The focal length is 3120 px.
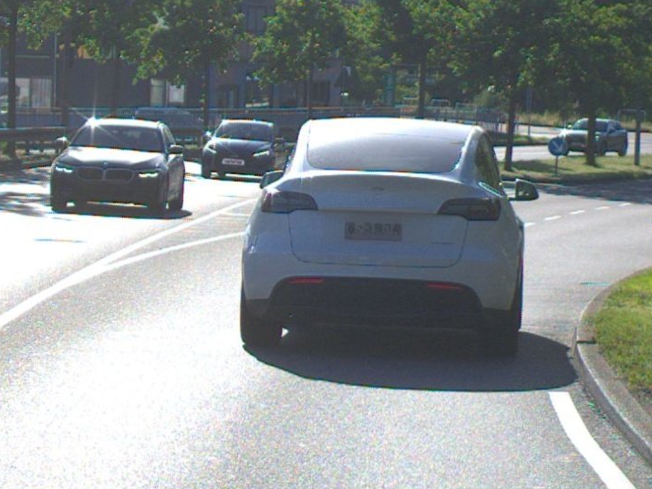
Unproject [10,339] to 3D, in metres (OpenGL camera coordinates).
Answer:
(-2.19, -0.65, -21.64)

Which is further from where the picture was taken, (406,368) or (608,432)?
(406,368)

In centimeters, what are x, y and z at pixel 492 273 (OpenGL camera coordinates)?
(109, -19, -2032)

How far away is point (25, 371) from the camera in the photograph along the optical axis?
62.7 feet

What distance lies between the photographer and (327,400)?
17.8 meters

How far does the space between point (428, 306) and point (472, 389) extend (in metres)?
1.50

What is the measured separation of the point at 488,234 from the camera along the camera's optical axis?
66.6ft

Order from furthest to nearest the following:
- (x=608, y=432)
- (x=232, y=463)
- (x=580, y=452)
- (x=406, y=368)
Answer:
(x=406, y=368), (x=608, y=432), (x=580, y=452), (x=232, y=463)

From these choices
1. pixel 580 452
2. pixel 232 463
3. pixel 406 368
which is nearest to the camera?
pixel 232 463

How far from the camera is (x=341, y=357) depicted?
68.9ft

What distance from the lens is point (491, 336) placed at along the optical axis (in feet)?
67.4

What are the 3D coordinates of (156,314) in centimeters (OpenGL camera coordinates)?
(-137, -56, -2519)

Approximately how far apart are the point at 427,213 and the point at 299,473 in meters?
6.49

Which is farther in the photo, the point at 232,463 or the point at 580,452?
the point at 580,452

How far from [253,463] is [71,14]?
64420mm

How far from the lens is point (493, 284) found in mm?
20277

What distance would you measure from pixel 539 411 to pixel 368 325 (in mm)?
3206

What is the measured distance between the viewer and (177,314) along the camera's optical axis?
2529cm

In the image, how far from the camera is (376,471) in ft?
46.6

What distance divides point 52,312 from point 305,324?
4.76 meters

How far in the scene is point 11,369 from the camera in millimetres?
19171

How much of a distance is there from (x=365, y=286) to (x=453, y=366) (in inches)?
39.0
